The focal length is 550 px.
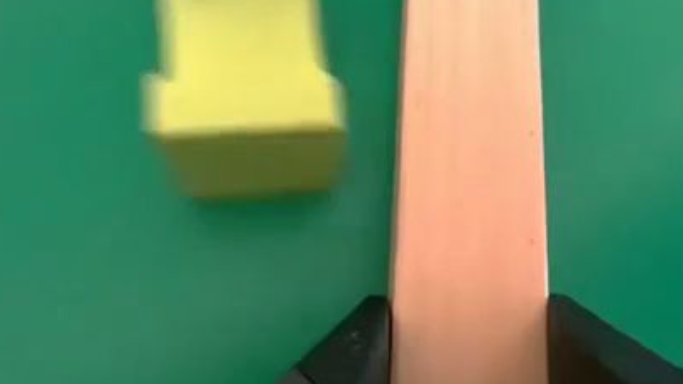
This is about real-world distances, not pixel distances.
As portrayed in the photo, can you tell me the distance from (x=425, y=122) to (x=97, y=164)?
59 millimetres

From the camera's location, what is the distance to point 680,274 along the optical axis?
10.5 cm

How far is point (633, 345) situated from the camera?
0.07 meters

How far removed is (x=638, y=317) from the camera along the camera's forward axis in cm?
10.2

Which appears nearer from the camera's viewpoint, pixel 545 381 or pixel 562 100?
pixel 545 381

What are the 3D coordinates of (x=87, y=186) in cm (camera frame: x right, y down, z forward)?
(-4.4, -0.1, 10.1)

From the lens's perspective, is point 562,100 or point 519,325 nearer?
point 519,325

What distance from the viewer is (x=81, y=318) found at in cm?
9.4

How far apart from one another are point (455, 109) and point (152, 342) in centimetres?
6.8

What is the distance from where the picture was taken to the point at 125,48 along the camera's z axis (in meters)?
0.11

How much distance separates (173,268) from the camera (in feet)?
0.32

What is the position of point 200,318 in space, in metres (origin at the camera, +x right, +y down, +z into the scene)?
(-0.024, 0.022, 0.096)

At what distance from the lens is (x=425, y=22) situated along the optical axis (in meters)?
0.11

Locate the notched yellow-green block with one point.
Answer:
(242, 71)

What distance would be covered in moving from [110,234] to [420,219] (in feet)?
0.18

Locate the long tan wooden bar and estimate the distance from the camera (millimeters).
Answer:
(467, 181), 101 millimeters

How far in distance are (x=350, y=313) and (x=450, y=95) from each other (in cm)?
4.6

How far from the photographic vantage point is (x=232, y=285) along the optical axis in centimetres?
9.8
